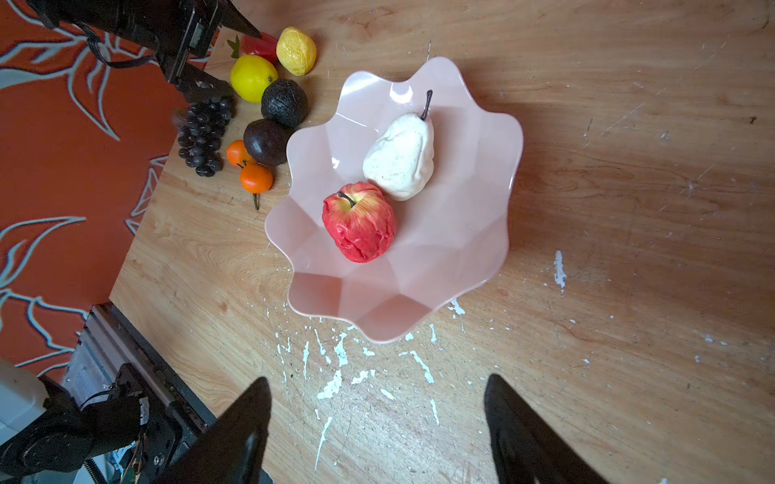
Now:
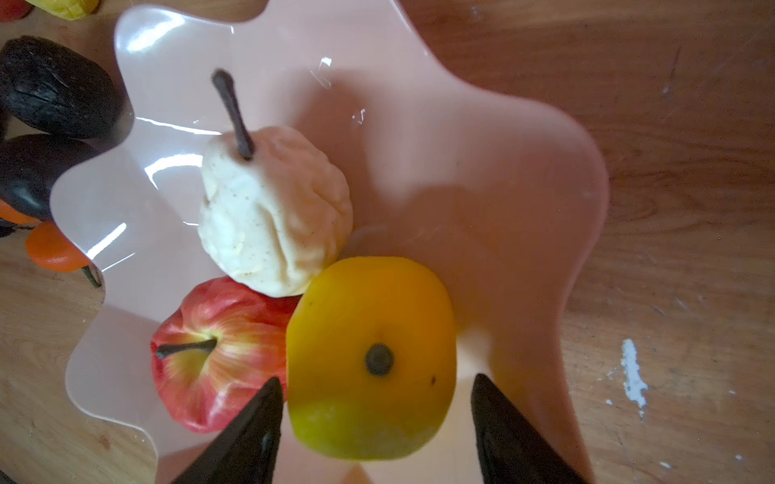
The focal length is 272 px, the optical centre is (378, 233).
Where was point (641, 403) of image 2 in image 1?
[562, 285]
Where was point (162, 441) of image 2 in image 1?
[297, 267]
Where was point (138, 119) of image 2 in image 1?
[337, 114]
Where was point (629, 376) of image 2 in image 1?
[557, 270]
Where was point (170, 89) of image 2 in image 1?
[356, 104]
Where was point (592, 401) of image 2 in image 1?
[536, 284]
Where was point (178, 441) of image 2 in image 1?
[304, 270]
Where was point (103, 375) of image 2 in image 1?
[279, 226]
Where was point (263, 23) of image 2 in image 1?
[406, 83]
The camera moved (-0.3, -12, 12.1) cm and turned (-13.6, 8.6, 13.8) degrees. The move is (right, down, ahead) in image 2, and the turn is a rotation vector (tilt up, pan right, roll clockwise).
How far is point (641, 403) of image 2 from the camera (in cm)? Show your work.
Match in image 1: (562, 285)
Lens distortion: small, but non-square pixels can throw off triangulation
Depth by eye ≈ 12.2 cm
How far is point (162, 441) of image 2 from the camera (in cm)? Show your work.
Match in image 1: (297, 267)
Lens distortion: small, but non-square pixels can throw off triangulation
Depth by eye ≈ 15.5 cm
